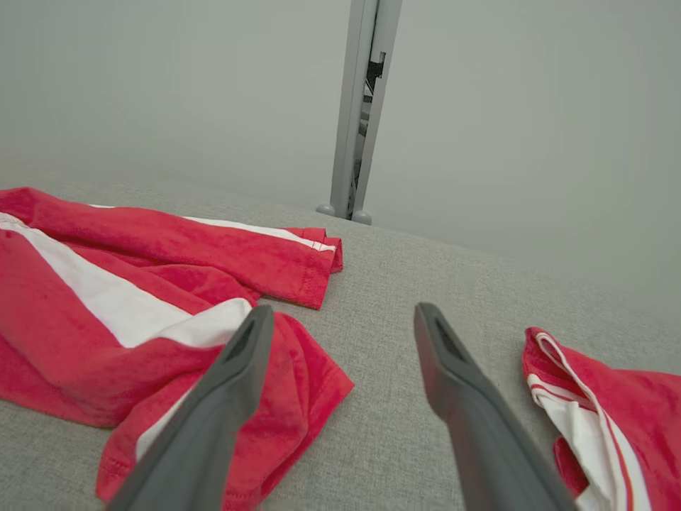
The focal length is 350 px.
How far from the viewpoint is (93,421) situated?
0.161 meters

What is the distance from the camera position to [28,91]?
2.270 ft

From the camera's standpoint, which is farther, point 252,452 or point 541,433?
point 541,433

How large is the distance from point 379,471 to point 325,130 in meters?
0.567

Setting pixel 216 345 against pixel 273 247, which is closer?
pixel 216 345

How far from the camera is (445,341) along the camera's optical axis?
0.090m

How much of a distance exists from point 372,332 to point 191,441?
7.39 inches

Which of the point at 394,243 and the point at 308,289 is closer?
the point at 308,289

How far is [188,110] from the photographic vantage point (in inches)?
25.84

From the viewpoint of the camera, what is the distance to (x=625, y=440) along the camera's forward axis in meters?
0.169

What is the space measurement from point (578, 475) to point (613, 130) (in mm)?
542

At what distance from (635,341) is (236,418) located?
334mm

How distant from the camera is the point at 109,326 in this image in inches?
6.99

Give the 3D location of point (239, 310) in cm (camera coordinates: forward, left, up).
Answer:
(15.8, 4.7, -2.5)

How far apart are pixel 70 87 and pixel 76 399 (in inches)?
30.04

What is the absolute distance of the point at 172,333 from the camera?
0.502 ft

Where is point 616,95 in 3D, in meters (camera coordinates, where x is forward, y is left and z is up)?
(0.505, -0.394, 0.229)

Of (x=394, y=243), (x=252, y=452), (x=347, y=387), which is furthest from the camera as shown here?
(x=394, y=243)

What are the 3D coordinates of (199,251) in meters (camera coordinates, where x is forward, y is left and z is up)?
(0.247, 0.100, 0.003)

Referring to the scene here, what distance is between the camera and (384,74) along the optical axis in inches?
22.65

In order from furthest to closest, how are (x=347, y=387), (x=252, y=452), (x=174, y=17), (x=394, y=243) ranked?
(x=174, y=17)
(x=394, y=243)
(x=347, y=387)
(x=252, y=452)

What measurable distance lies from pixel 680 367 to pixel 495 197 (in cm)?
40.5

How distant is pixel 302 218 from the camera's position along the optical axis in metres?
0.391
